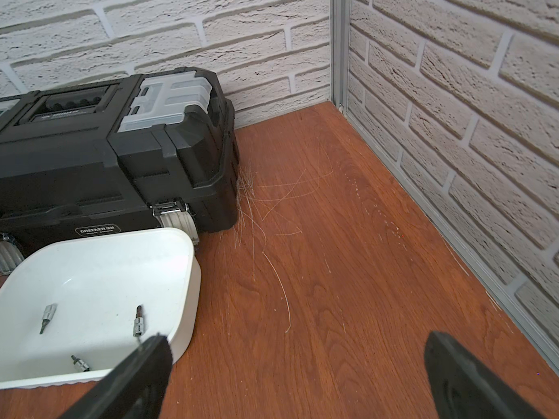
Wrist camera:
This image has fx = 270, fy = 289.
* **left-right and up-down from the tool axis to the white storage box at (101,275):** 295 mm left, 187 mm down
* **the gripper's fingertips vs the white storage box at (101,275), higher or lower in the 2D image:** lower
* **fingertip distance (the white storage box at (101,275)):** 426 mm
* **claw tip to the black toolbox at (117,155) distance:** 322 mm
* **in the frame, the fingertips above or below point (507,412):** above
